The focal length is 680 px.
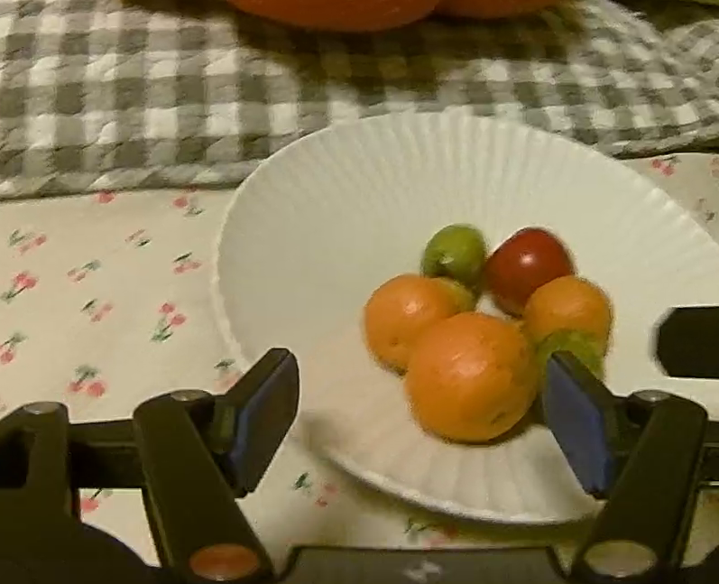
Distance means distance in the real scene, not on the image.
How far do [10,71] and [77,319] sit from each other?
138 millimetres

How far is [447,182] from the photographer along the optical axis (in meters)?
0.305

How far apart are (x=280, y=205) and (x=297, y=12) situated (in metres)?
0.106

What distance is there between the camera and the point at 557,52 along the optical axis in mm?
377

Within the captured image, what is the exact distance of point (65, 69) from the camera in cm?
29.8

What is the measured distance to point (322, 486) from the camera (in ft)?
0.704

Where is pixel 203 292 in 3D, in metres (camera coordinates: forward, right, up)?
(0.268, -0.063, -0.001)

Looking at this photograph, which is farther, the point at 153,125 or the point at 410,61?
the point at 410,61

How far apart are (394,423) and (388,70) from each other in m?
0.206

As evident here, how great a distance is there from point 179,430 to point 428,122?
0.817ft

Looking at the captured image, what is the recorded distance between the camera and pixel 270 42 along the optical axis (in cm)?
33.3

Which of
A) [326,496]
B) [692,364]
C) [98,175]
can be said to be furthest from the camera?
[98,175]

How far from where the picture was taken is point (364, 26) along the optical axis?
12.50 inches

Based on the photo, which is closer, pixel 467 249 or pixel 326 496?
pixel 326 496

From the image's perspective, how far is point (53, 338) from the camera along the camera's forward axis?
0.247 m

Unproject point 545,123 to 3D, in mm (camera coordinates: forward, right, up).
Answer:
(350, 102, 92)

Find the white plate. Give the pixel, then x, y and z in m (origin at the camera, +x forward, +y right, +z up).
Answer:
(322, 194), at (0.279, -0.016, 0.040)

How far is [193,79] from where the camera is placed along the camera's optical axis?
31.3 centimetres
